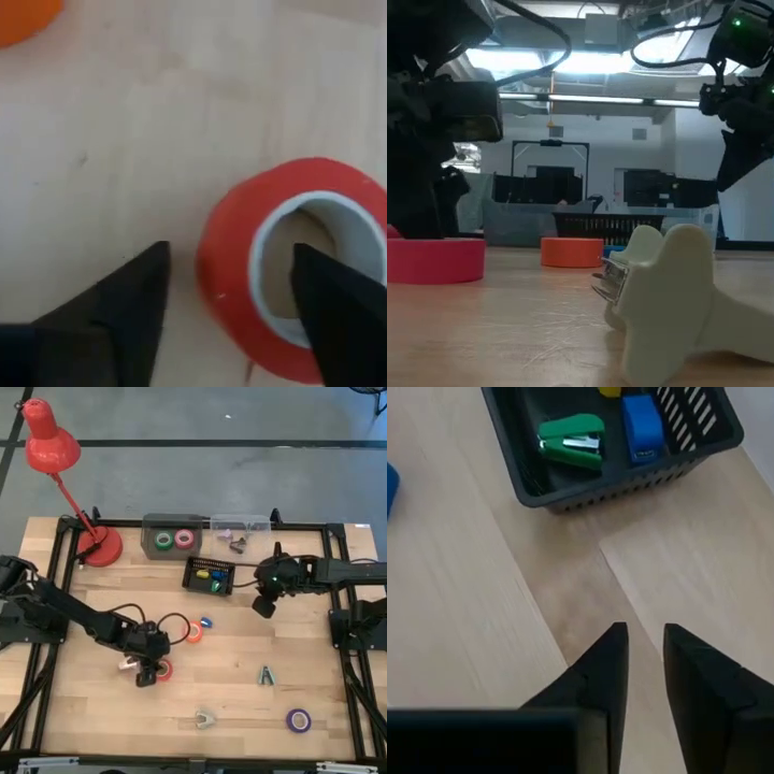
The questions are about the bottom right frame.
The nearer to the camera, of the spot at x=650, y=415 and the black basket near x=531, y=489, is the black basket near x=531, y=489.
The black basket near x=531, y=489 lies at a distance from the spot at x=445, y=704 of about 12 cm.
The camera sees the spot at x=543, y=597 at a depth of 20 cm.
